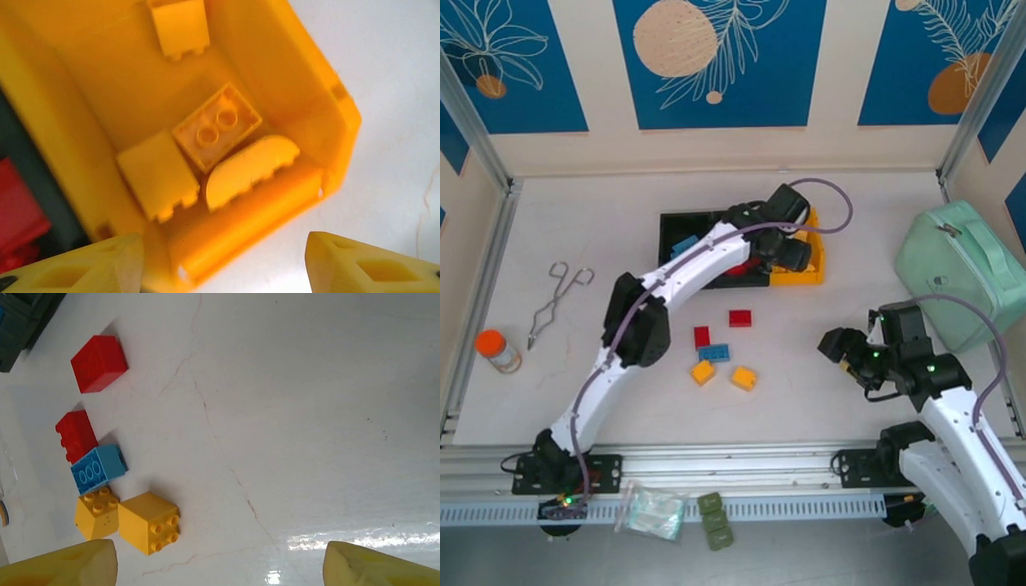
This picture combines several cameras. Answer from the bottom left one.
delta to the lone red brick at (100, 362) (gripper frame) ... left by 9 cm, then up by 1 cm, then forward by 18 cm
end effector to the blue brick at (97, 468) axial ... 18 cm
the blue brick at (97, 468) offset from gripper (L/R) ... left by 11 cm
